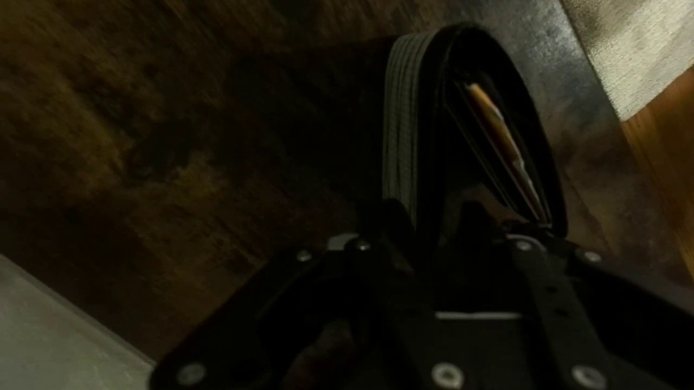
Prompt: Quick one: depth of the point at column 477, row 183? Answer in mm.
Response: Approximately 267 mm.

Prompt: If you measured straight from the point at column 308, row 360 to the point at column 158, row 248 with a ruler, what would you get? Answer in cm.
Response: Best guess: 13.4 cm.

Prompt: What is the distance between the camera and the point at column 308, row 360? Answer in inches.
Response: Maybe 11.5 in.

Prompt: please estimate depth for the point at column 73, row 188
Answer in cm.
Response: Estimated at 22.6 cm.

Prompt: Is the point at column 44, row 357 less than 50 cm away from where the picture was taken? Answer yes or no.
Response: yes

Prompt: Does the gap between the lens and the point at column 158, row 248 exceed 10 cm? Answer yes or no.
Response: yes

